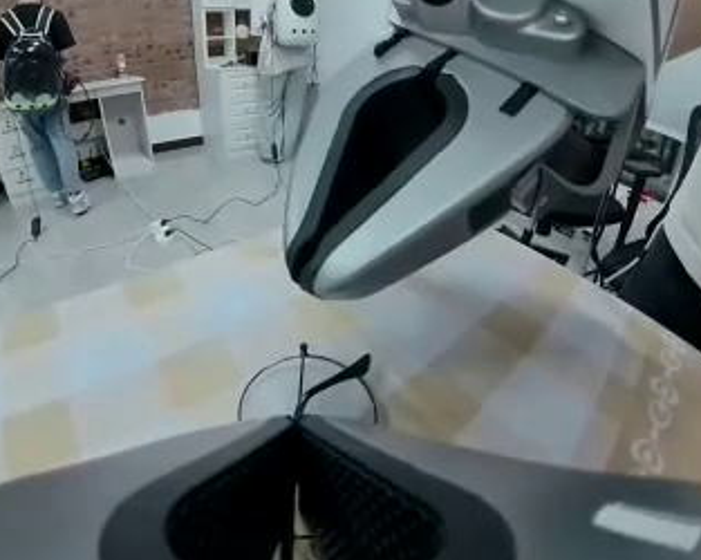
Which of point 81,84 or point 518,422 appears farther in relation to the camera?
point 81,84

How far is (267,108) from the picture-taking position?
2395mm

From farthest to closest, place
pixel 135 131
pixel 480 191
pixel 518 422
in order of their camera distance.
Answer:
pixel 135 131, pixel 518 422, pixel 480 191

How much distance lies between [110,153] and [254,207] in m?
1.404

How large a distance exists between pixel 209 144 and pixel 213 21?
1185 millimetres

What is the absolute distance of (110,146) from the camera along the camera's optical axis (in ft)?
7.122

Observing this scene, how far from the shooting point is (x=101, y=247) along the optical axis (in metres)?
1.523

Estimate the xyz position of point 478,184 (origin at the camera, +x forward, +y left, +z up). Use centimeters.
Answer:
(10.1, -4.0, 2.9)

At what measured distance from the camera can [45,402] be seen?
0.210m

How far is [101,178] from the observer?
2.202 m

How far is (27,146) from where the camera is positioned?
1590mm

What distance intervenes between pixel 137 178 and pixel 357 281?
2.859 metres

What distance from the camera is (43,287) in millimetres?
1204

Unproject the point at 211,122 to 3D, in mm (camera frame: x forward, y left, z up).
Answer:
(2761, 1266, 1478)

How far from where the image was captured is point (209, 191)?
220.4 centimetres

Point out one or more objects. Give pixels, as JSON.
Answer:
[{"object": "glasses", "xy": [337, 384]}]

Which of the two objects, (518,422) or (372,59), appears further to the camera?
(518,422)

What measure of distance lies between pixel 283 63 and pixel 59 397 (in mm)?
2471
